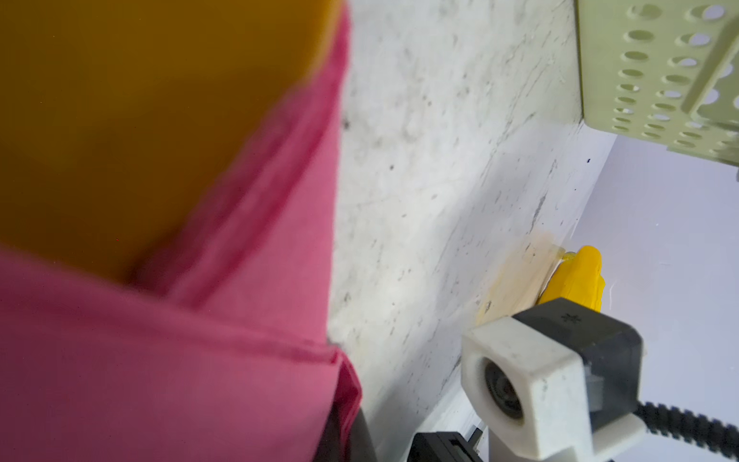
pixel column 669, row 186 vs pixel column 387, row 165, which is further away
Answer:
pixel column 669, row 186
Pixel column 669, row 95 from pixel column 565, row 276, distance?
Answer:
33.3 centimeters
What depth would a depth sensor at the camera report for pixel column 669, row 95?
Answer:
16.2 centimeters
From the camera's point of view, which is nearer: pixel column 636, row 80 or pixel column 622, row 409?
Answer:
pixel column 622, row 409
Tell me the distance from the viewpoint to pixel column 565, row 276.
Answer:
45.0 centimeters
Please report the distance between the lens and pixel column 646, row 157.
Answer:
50.8 centimeters
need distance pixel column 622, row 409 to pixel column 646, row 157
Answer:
53.5 centimeters
